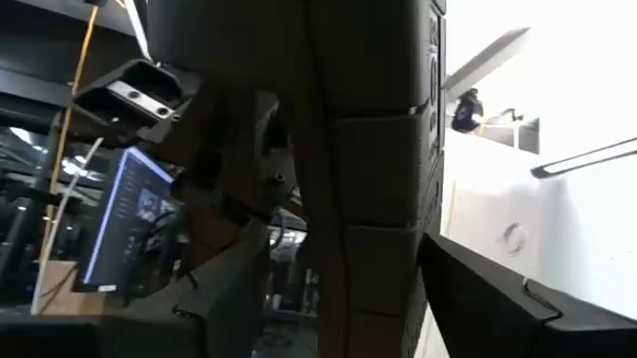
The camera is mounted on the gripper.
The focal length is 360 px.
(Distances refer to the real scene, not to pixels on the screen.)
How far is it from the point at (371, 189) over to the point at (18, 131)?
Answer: ~4.44 metres
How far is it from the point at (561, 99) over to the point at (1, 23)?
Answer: ~5.29 metres
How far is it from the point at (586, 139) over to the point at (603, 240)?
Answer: ~0.94 metres
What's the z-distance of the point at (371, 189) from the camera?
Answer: ~0.09 metres
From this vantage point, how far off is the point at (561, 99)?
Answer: ~3.26 metres
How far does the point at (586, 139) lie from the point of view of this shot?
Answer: ~3.31 metres
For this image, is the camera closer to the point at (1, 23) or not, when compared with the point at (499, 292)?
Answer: nope
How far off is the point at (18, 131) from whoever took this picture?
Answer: ~3.38 metres
